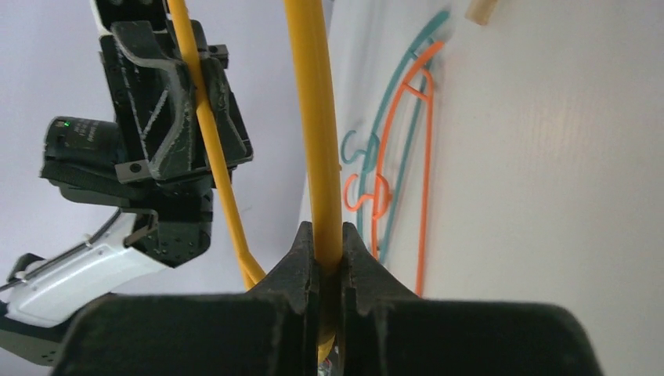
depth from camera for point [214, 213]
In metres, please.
0.823

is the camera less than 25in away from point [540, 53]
yes

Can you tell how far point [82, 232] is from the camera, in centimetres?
70.9

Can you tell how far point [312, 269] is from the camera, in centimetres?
9.3

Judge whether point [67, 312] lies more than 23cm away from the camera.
yes

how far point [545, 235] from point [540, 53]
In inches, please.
6.5

